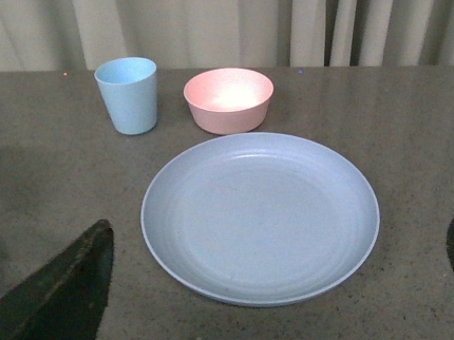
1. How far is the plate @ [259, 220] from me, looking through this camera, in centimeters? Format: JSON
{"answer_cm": 41.7}
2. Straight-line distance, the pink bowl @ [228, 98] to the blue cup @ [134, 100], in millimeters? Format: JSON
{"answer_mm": 145}
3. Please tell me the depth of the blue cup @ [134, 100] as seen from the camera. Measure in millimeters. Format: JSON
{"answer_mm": 522}
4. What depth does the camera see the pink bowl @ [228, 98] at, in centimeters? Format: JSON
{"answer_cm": 61.1}
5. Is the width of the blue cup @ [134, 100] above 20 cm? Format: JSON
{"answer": false}
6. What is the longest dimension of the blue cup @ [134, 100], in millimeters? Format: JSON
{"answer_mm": 103}
